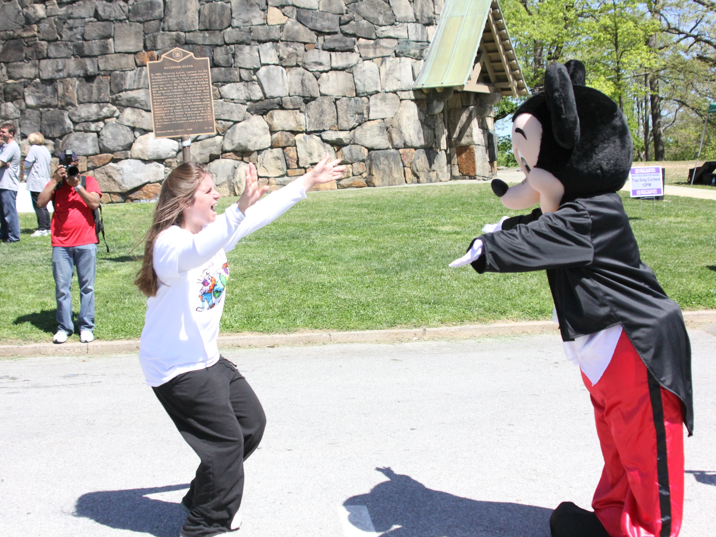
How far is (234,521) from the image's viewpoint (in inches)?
123

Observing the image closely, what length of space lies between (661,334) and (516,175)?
18.1m

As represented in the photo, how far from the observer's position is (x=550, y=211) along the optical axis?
9.33 feet

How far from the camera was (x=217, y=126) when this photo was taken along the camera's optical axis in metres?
17.0

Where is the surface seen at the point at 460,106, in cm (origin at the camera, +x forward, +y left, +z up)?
(1884, -294, 466)

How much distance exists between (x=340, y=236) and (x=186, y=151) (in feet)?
9.77

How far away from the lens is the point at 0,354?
6.55 meters

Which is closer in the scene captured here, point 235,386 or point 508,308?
point 235,386

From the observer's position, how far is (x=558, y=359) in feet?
19.4

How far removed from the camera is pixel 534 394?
4989mm

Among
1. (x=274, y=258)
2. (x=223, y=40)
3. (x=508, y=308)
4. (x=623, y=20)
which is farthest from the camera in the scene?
(x=623, y=20)

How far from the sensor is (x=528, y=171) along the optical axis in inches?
114

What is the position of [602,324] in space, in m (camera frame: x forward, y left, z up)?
(2.62, -0.97, -0.22)

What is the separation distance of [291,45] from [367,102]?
245 cm

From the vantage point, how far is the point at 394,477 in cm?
367

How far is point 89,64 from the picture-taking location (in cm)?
1671

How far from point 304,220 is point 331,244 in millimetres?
2315

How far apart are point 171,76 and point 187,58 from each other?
0.40 m

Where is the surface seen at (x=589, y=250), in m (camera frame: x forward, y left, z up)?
(2.60, -0.91, 0.07)

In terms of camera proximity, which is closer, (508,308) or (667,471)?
(667,471)

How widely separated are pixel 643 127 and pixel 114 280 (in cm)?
5036

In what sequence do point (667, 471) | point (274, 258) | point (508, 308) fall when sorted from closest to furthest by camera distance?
point (667, 471) → point (508, 308) → point (274, 258)

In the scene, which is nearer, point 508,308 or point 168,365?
point 168,365
